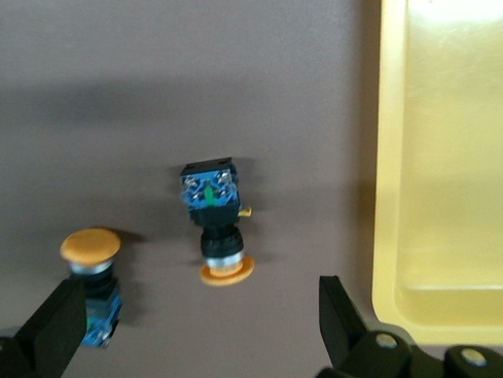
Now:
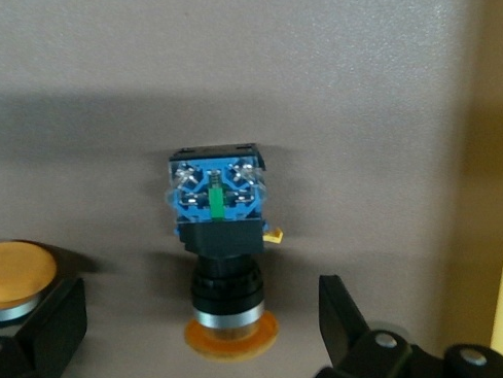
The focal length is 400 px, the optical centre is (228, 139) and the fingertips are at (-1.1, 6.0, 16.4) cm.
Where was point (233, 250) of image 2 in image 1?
[222, 222]
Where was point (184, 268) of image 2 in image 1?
[195, 234]
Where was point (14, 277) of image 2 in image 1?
[97, 248]
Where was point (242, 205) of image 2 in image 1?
[224, 196]
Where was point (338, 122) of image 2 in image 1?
[280, 139]
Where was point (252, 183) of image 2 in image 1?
[228, 184]
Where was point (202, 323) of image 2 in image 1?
[208, 265]
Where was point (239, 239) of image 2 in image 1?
[224, 216]
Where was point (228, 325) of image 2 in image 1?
[224, 265]
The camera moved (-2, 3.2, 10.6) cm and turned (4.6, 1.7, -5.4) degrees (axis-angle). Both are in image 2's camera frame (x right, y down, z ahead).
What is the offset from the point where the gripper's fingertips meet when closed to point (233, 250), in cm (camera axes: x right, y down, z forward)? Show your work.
Same point in image 1: (222, 222)
Lens distortion: small
Corrected for the turn = (222, 222) rotated by (-4.6, -1.7, 5.4) degrees = (200, 255)
Parallax in x = 200 - 233 = -33 px
Pixels from centre = 200 - 228 = -28 px
Depth = (focal length * move right - pixels from centre * move ahead) / parallax = (400 * (-2) - (-28) * 10.6) / (-33) = (-800 - (-296.8)) / (-33) = -503.2 / (-33) = 15.2 cm
Right of the camera = (x - centre x) * depth / focal length = (233 - 228) * 15.2 / 400 = 0.2 cm
Down from the camera = (y - centre y) * depth / focal length = (250 - 139) * 15.2 / 400 = 4.2 cm
Offset = (right, down, depth) - fingertips = (0.2, 4.2, 15.2) - (-1.1, 6.0, 16.4) = (1.3, -1.8, -1.2) cm
Between the fingers? no
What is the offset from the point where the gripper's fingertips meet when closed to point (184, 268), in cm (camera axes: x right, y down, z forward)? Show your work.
Same point in image 1: (195, 234)
Lens distortion: small, but the parallax is too slight for a reliable depth
Depth ~ 17.8 cm
Right of the camera = (x - centre x) * depth / focal length = (184 - 228) * 17.8 / 400 = -2.0 cm
Down from the camera = (y - centre y) * depth / focal length = (268 - 139) * 17.8 / 400 = 5.7 cm
Offset = (right, down, depth) - fingertips = (-2.0, 5.7, 17.8) - (-1.1, 6.0, 16.4) = (-0.9, -0.3, 1.4) cm
Between the fingers? maybe
